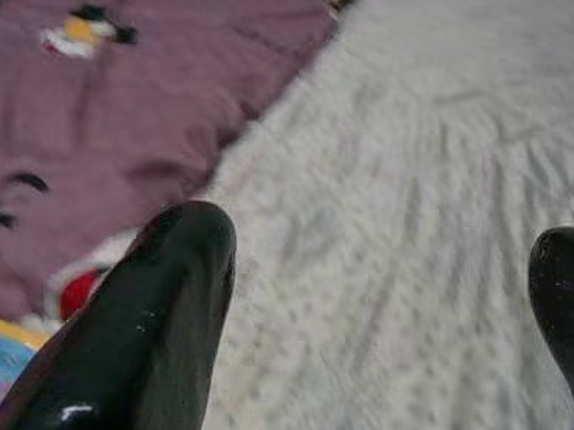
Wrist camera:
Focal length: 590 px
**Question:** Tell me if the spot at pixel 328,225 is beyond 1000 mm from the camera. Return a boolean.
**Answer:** False

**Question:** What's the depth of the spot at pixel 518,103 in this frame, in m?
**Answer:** 0.678 m

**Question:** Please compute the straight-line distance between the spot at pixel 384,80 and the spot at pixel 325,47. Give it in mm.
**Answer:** 110 mm

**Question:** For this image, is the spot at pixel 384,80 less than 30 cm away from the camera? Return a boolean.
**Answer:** False

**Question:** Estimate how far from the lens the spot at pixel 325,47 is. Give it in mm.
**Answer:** 776 mm

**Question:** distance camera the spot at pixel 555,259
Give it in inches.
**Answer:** 3.6 in

